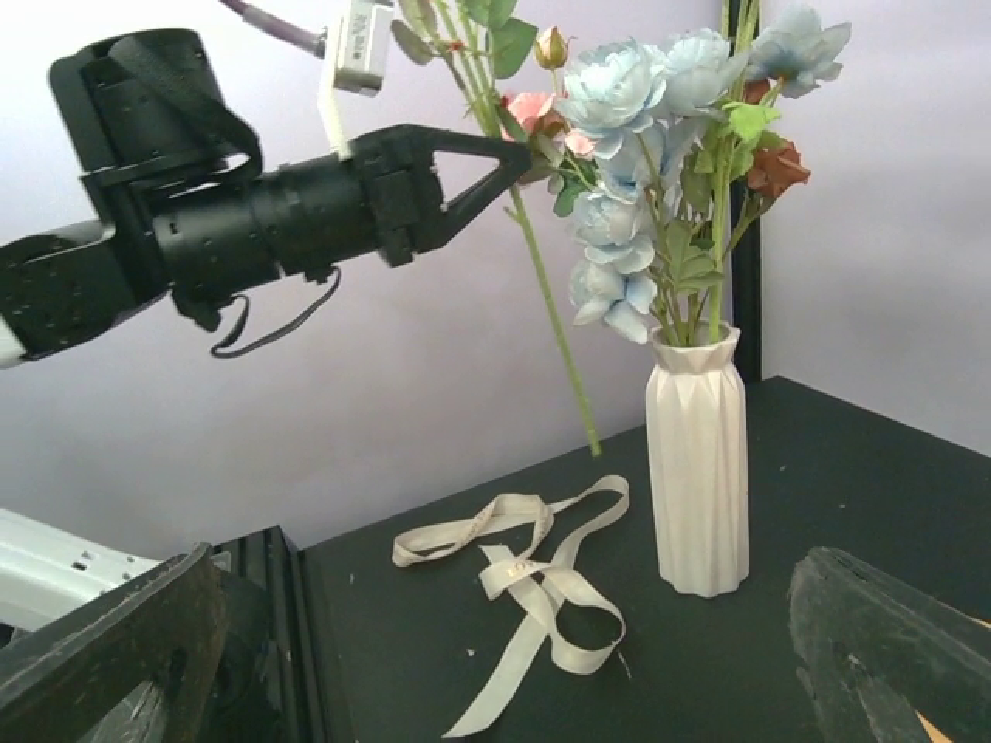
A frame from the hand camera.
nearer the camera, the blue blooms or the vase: the blue blooms
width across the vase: 7.9 centimetres
